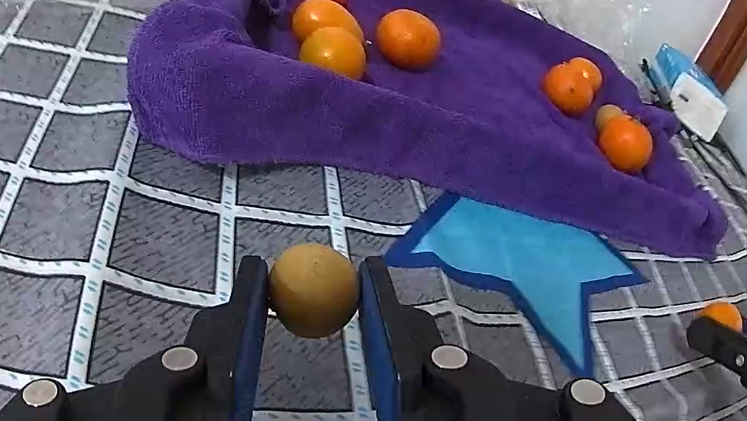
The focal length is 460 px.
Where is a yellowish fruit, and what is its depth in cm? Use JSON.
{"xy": [312, 280], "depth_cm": 10.4}
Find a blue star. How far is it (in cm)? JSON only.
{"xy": [551, 266], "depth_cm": 19.9}
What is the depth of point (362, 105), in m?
0.186
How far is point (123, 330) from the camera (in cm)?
12.2
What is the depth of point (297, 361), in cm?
13.3
